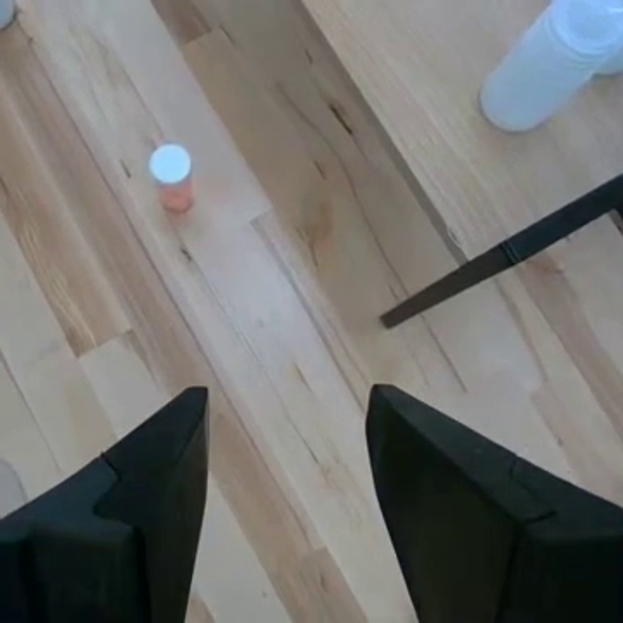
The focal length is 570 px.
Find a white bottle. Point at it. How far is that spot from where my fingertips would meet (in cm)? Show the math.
Where the fingertips would meet: pixel (289, 410), depth ≈ 10.9 cm
White bottle: pixel (573, 37), depth ≈ 21.5 cm
Ahead = object depth - fingertip depth = 21.5 - 10.9 = 10.6 cm
Right of the fingertips ≈ 12.0 cm
Down from the fingertips ≈ -12.5 cm
Straight-line distance = √(ahead² + right² + down²) = √(10.6² + 12.0² + (-12.5)²) = 20.3 cm
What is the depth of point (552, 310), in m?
0.408
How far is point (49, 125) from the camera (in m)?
0.420
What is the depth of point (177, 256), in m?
0.406
